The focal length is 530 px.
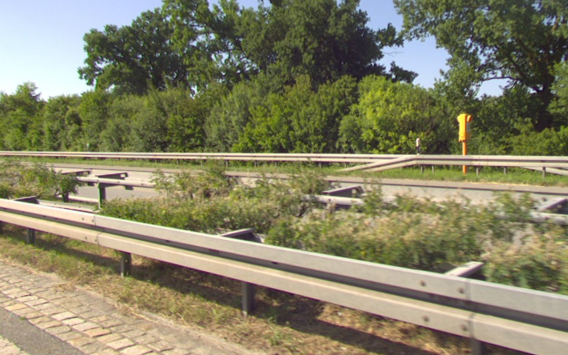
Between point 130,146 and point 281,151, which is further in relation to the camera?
point 130,146

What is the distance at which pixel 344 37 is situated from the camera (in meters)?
38.9

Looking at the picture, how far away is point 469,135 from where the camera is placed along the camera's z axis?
16.9 meters

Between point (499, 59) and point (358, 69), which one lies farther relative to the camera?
point (358, 69)

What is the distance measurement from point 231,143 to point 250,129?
5.57 feet

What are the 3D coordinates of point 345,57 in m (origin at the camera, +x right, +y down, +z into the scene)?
(4.95, -9.52, 41.87)

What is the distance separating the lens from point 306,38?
38.3m

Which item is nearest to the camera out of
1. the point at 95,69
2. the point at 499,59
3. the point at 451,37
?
the point at 451,37

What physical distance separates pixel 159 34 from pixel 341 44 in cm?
3911

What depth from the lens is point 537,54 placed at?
26760 mm

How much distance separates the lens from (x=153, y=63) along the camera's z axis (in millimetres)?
70270

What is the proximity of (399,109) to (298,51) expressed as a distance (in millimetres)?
19150

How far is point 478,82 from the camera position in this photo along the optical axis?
1094 inches

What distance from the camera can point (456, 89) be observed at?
81.9 feet

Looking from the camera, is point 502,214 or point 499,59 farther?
point 499,59

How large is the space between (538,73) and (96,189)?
27.5 metres

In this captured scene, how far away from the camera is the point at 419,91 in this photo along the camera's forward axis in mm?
22960

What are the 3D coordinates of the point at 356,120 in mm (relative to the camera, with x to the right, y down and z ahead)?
(3322, -2513, 23632)

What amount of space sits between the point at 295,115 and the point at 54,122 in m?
28.3

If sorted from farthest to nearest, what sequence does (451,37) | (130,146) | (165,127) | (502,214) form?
(130,146)
(165,127)
(451,37)
(502,214)

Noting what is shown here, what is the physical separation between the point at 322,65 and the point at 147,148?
1520 cm

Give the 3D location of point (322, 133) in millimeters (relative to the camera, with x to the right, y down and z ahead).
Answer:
(1834, -2036, 24646)

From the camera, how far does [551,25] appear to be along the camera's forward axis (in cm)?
2472
